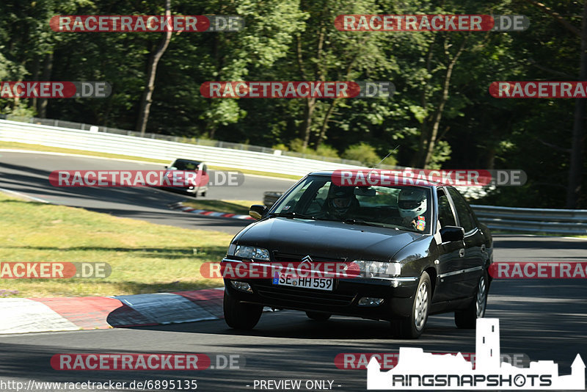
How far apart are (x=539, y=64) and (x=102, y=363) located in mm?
54800

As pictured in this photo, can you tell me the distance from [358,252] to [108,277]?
800 centimetres

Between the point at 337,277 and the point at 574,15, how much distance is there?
47.7m

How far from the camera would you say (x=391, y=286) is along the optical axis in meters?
15.0

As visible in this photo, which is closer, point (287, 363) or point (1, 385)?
point (1, 385)

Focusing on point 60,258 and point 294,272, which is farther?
point 60,258

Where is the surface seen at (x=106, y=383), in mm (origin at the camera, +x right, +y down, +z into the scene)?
(-1217, 1222, 11109)

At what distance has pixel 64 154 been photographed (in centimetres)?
7762

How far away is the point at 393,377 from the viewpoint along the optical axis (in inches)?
468

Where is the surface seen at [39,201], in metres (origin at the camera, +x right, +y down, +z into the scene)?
(-6.31, 0.14, 42.31)

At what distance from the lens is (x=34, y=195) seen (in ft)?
153

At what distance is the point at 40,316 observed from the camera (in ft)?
53.0

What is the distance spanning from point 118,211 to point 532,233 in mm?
12822

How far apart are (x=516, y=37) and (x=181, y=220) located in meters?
27.4

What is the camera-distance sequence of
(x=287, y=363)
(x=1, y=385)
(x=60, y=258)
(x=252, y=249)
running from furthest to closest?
1. (x=60, y=258)
2. (x=252, y=249)
3. (x=287, y=363)
4. (x=1, y=385)

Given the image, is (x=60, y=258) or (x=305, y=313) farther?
(x=60, y=258)

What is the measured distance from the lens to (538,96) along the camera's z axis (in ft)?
208

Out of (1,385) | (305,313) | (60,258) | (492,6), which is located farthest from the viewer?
(492,6)

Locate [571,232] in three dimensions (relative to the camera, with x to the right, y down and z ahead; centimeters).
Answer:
(795, 104, 4862)

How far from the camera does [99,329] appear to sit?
15984 millimetres

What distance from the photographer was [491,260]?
68.2ft

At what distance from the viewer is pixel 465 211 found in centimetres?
1964

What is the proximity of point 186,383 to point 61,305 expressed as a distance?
6.15 meters
